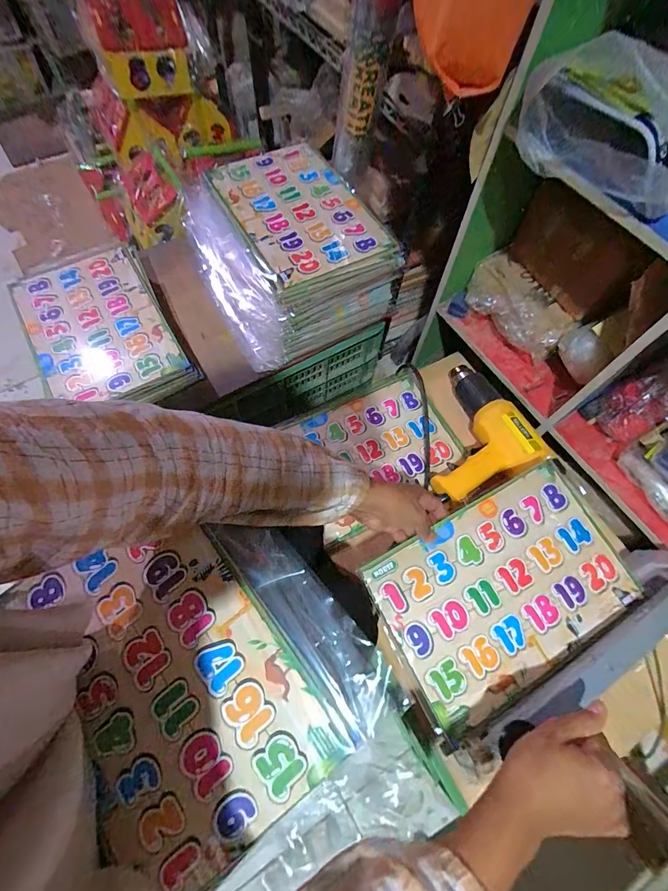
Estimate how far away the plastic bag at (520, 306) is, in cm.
65.7
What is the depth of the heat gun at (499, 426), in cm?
62.2
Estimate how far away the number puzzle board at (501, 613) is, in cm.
47.5
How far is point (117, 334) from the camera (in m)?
0.619
